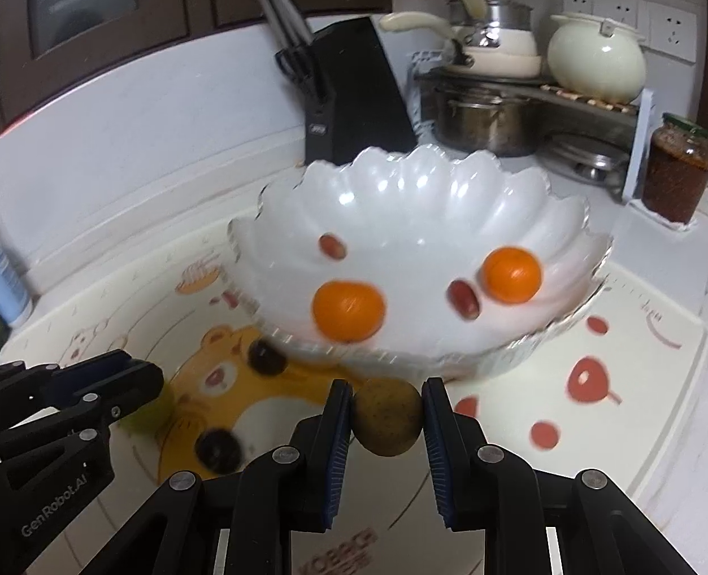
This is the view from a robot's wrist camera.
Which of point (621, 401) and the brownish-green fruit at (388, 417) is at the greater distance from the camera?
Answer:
In this photo, of point (621, 401) and the brownish-green fruit at (388, 417), the more distant one is point (621, 401).
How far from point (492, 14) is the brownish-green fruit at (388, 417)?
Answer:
Measured point to point, the brownish-green fruit at (388, 417) and point (492, 14) are 0.57 m apart.
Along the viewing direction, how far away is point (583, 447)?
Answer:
The distance between the lens and point (583, 447) is 0.16 m.
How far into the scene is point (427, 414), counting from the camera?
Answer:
The camera sees point (427, 414) at a depth of 0.10 m.
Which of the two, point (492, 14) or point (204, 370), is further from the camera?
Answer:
Of point (492, 14) and point (204, 370), the more distant from the viewpoint is point (492, 14).
